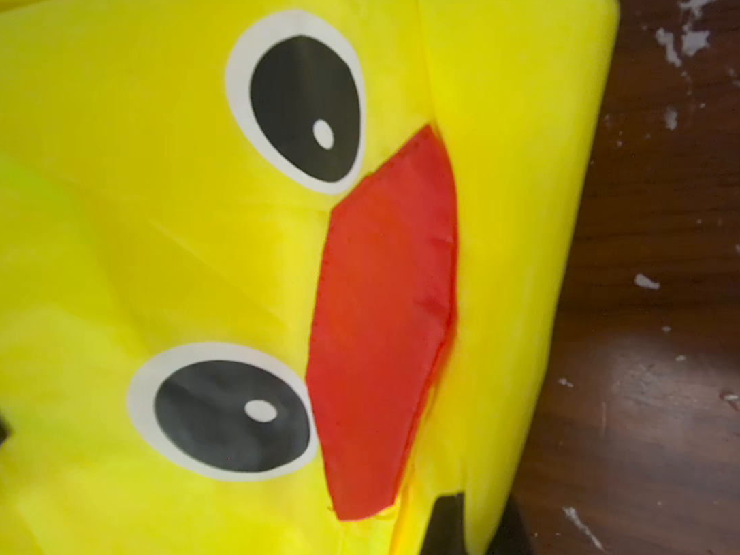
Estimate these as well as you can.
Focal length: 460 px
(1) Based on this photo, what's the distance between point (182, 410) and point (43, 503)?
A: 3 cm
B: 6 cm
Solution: B: 6 cm
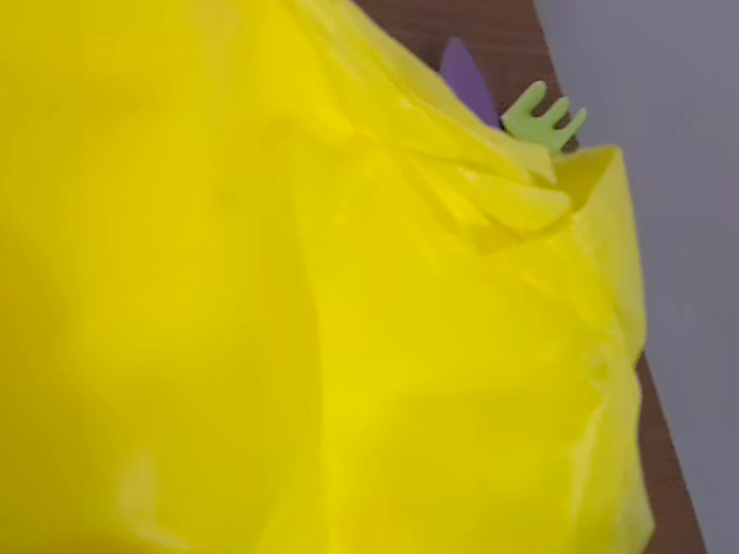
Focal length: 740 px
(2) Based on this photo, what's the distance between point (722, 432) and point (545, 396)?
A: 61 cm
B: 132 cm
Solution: A: 61 cm
